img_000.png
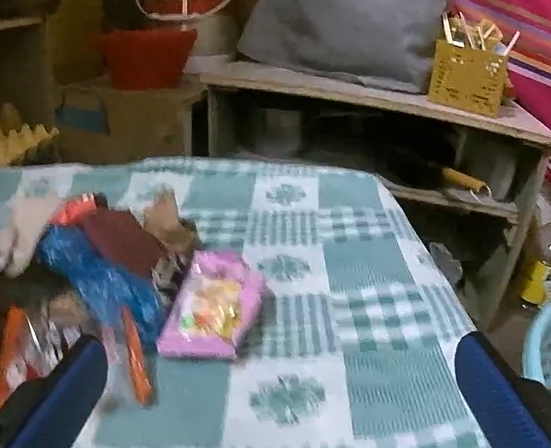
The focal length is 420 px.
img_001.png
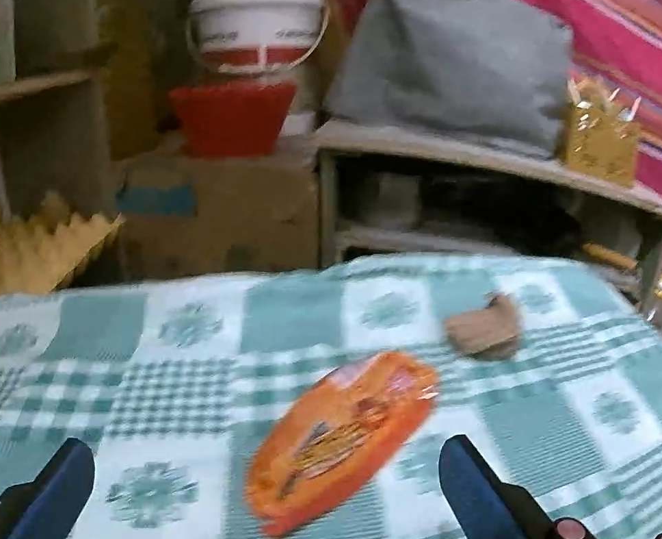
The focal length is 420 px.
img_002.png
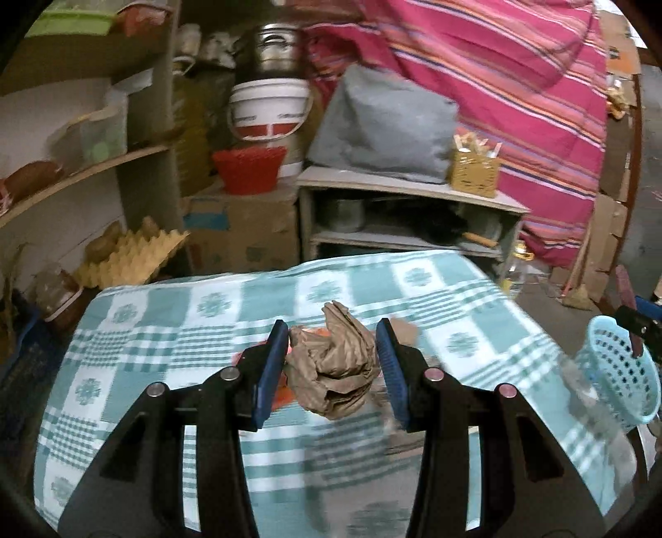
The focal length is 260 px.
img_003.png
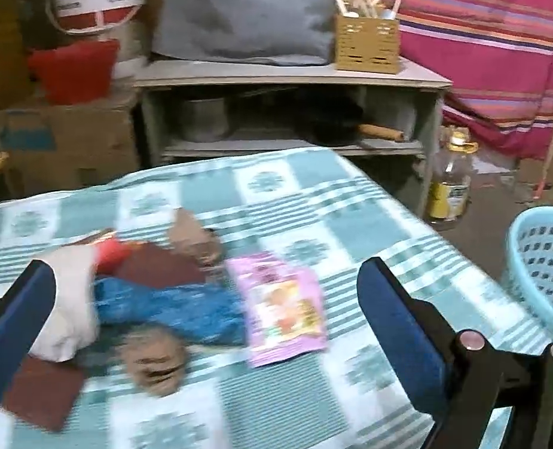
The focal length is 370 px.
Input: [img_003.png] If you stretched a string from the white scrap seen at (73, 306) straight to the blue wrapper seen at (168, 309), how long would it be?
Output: ~7.0 centimetres
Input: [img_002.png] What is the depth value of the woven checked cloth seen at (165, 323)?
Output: ~29.3 centimetres
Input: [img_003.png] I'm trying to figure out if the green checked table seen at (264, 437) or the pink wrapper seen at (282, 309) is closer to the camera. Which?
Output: the green checked table
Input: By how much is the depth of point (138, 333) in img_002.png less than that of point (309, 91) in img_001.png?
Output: 62.6 centimetres
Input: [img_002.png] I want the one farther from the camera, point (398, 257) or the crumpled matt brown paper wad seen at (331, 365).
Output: point (398, 257)
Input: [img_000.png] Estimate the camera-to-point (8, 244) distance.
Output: ~28.9 centimetres
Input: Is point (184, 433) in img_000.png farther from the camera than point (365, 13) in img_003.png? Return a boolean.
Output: false
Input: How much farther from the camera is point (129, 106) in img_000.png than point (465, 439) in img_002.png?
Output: 76.9 centimetres
